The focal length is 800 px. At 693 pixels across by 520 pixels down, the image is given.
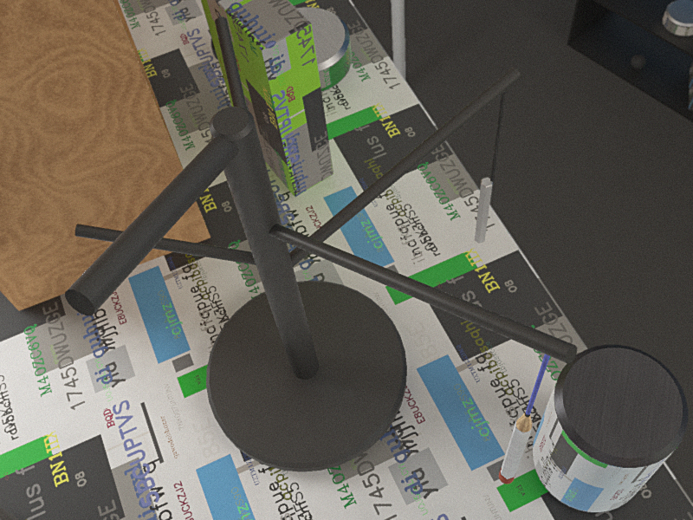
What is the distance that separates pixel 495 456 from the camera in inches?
21.76

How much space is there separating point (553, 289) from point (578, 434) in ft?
4.162

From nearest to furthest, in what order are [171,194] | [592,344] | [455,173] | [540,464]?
[171,194] < [540,464] < [455,173] < [592,344]

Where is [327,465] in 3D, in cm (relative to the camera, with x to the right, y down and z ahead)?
(-1.3, 14.2, 54.9)

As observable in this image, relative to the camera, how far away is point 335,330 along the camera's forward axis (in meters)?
0.596

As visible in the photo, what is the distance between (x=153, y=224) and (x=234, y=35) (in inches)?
11.80

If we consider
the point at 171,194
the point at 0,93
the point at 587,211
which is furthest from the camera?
the point at 587,211

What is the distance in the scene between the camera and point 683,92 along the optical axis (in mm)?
1911

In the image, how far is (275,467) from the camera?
556 millimetres

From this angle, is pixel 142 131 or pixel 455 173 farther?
pixel 455 173

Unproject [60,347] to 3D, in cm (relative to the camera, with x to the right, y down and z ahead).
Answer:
(-22.3, 6.8, 62.2)

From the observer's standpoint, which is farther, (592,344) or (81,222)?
(592,344)

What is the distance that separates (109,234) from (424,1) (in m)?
1.869

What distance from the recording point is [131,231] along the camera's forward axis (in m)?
0.302

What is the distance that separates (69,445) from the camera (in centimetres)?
58.1

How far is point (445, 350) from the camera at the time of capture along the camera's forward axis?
59.6cm

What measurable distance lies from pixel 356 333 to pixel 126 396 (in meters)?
0.179

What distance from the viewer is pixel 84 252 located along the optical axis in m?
0.616

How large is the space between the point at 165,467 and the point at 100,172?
0.698ft

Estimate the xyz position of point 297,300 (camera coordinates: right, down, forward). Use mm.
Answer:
(-30, 24, 484)

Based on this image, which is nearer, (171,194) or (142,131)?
(171,194)

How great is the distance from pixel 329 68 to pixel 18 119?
0.302 m

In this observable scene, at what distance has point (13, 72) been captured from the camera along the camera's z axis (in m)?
0.463
